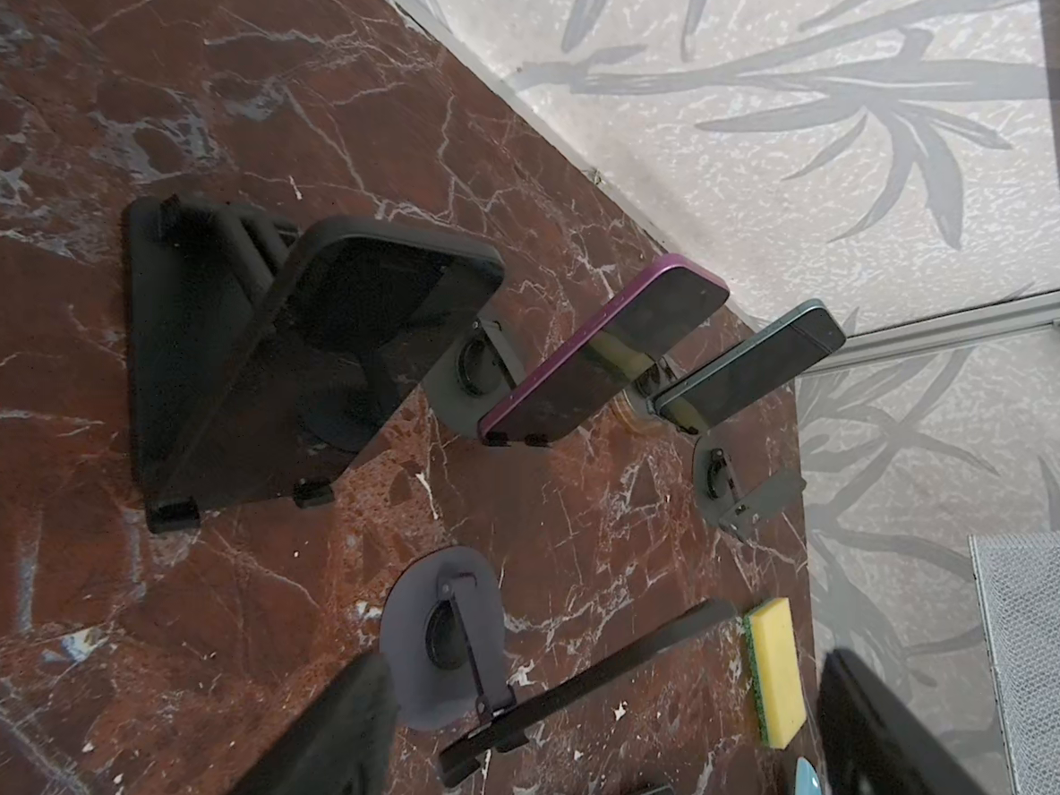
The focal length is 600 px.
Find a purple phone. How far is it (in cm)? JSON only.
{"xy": [607, 356], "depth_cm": 32.1}
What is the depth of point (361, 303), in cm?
18.5
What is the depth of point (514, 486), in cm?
39.5
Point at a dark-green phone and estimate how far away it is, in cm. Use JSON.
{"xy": [750, 365], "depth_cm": 45.6}
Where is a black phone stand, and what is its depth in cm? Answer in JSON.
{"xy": [161, 365], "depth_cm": 24.4}
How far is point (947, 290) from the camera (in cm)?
76.9
